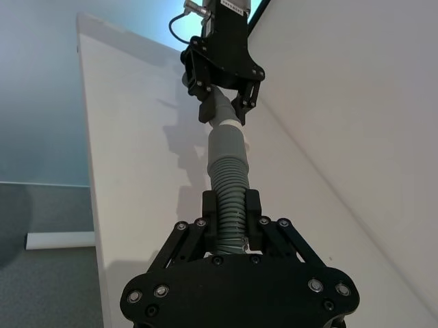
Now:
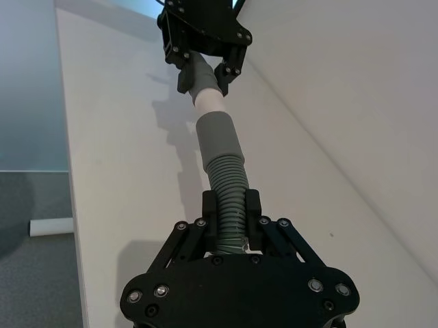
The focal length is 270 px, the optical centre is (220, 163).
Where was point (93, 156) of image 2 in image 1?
[111, 176]
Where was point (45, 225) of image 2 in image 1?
[42, 238]
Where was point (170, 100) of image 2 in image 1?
[180, 124]
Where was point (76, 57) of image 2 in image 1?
[96, 82]
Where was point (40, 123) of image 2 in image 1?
[46, 137]
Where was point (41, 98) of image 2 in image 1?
[50, 113]
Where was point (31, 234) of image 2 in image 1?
[27, 247]
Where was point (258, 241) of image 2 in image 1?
on the gripper
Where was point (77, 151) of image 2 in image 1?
[97, 171]
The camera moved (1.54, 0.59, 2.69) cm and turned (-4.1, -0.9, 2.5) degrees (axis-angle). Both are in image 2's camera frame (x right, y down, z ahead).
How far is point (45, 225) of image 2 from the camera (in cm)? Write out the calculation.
In image 1: (42, 238)
Lens distortion: small
With the camera's turn undone = (42, 238) rotated by (4.1, 0.9, -2.5) degrees = (54, 224)
Parallax in x = 54 - 45 = 9 px, too small to triangulate
Depth ~ 95.2 cm
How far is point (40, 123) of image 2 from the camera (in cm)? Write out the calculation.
In image 1: (46, 137)
Lens distortion: small
With the camera's turn undone = (46, 137) rotated by (4.1, 0.9, -2.5) degrees = (49, 125)
Parallax in x = 49 - 40 = 9 px, too small to triangulate
Depth ~ 92.0 cm
